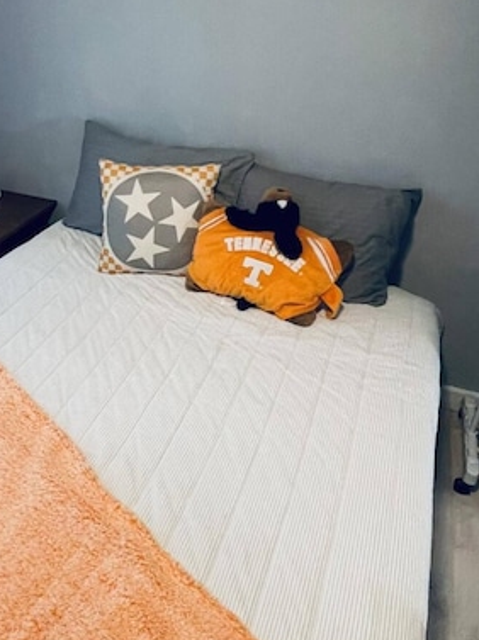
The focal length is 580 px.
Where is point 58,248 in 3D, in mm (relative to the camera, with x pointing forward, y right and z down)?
(1990, -660, -260)

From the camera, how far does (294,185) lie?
1938 millimetres

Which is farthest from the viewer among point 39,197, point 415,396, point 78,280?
point 39,197

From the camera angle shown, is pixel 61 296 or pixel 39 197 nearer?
pixel 61 296

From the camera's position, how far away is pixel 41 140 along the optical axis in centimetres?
227

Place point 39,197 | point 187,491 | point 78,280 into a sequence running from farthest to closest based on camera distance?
point 39,197 → point 78,280 → point 187,491

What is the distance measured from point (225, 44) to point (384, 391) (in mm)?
1234

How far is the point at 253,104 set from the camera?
2.00 metres

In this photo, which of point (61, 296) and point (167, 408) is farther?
point (61, 296)

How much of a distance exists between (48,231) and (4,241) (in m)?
0.18

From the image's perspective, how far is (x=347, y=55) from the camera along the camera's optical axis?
1.87 meters

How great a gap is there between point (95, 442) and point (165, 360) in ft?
1.10

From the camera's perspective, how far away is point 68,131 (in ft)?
7.28

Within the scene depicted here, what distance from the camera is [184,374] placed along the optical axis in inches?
58.2

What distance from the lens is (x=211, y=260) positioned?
177cm

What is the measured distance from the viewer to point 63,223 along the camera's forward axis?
2.13 metres

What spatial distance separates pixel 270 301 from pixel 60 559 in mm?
954

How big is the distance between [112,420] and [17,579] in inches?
16.9

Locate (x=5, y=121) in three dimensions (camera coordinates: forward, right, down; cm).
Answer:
(226, -98, -83)

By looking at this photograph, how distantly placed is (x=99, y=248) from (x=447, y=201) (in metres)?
1.17

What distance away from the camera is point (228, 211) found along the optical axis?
1825 mm

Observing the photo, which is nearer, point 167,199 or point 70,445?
point 70,445

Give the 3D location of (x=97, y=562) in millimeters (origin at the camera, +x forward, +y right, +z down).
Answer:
(996, -254, 418)
